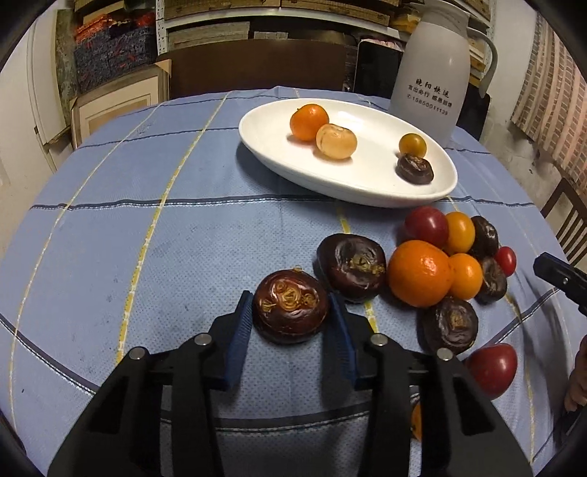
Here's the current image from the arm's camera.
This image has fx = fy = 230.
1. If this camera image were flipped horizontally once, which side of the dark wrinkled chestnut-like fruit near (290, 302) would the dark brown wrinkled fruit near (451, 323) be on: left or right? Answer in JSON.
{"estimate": "left"}
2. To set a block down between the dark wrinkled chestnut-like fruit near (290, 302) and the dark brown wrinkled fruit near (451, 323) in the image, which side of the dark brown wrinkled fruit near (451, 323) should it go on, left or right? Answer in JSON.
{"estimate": "left"}
